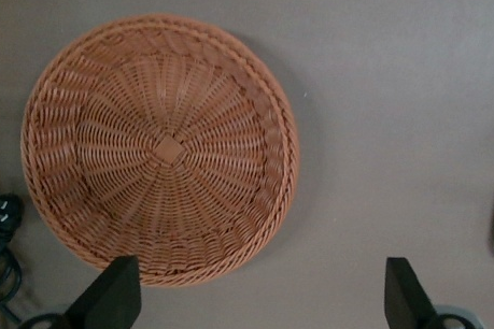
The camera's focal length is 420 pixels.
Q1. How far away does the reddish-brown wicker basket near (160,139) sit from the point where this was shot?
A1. 480 millimetres

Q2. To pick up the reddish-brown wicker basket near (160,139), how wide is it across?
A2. 290 millimetres

